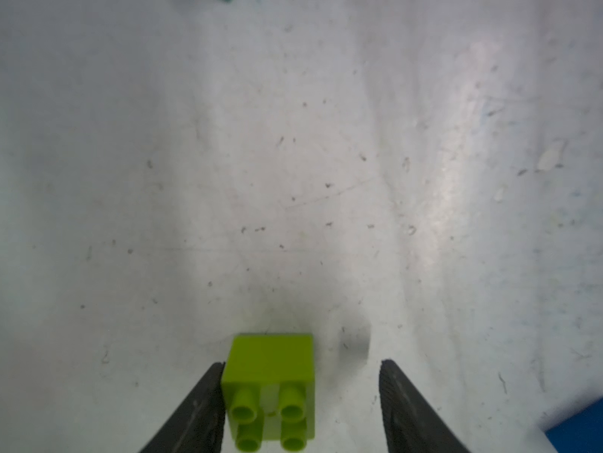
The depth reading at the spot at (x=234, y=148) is 72 mm.
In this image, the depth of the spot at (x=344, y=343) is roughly 99 mm.
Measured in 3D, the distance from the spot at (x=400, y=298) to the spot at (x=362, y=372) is 36 mm.
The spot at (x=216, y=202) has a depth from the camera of 77 mm.
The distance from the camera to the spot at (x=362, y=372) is 105 mm.
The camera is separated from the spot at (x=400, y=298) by 91 mm.
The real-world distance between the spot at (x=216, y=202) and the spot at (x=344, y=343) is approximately 69 mm.
